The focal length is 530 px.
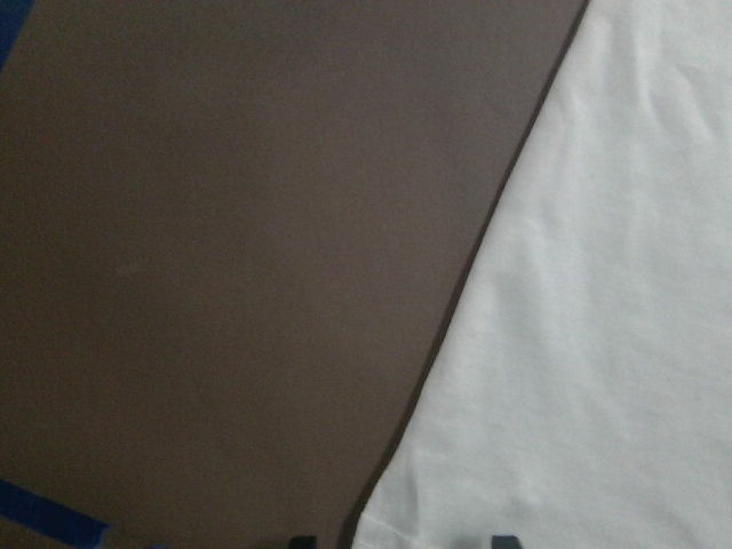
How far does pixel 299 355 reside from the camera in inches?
6.35

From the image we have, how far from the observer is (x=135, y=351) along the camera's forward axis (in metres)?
0.16

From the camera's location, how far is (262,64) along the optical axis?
167mm

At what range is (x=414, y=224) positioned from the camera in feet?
0.54

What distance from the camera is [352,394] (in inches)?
6.34

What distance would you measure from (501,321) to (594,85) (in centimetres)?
8.1

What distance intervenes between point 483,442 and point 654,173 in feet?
0.33

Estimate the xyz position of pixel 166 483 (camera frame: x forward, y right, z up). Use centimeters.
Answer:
(15.8, -5.9, -6.1)

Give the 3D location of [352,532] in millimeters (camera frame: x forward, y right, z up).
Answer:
(158, -4, -76)

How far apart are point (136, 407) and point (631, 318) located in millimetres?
154

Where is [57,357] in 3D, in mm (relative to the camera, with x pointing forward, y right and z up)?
(159, -93, -24)

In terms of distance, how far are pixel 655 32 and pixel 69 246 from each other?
0.644 ft

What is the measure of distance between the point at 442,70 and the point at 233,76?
0.07 metres

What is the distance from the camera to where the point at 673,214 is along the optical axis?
6.61 inches

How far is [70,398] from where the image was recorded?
0.16 m

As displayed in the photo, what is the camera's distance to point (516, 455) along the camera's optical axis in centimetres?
16.1

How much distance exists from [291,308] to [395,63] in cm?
8.3

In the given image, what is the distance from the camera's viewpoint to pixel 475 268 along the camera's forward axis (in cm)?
16.5
